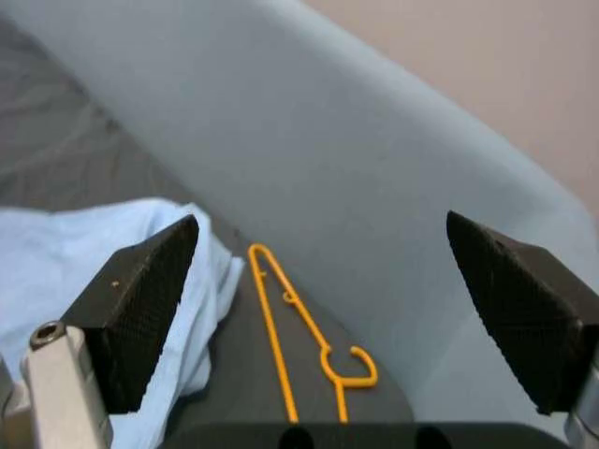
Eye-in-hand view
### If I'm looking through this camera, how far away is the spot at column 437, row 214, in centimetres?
52.1 cm

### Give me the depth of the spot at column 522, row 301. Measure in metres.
0.084 m

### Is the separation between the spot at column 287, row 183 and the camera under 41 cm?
no

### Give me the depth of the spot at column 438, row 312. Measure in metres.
0.546 m

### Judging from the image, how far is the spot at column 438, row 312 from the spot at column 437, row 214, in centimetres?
13.5 cm

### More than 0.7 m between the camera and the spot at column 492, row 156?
no

